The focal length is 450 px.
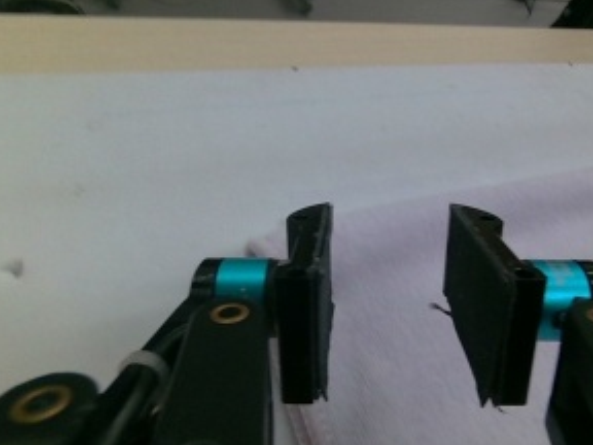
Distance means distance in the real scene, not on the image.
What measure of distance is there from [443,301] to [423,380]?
3.2cm

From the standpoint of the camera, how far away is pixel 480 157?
0.697 ft

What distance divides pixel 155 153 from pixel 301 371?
0.419 ft

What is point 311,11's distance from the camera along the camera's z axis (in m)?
1.510

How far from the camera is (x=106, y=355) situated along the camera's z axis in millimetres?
133

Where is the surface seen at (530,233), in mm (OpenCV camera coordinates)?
(103, 5, 187)

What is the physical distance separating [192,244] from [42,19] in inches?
6.23

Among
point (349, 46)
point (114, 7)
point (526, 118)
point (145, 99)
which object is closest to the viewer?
point (145, 99)

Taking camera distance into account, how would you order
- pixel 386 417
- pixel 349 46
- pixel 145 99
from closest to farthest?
pixel 386 417, pixel 145 99, pixel 349 46

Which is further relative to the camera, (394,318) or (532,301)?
(394,318)

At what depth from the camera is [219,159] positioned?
0.603 feet

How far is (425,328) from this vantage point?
0.501ft

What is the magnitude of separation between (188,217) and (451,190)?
0.113m

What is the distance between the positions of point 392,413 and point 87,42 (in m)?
0.218

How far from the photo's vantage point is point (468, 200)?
193 millimetres

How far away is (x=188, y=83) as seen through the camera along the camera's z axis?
0.208 meters

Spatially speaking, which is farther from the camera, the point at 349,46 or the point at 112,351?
the point at 349,46

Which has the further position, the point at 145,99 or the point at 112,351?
the point at 145,99

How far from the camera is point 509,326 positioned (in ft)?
0.236

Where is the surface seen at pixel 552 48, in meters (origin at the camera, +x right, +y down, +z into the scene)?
(0.207, -0.141, 0.339)

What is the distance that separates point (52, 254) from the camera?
0.149 metres

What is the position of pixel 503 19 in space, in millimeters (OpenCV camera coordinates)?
(857, -842, 1761)
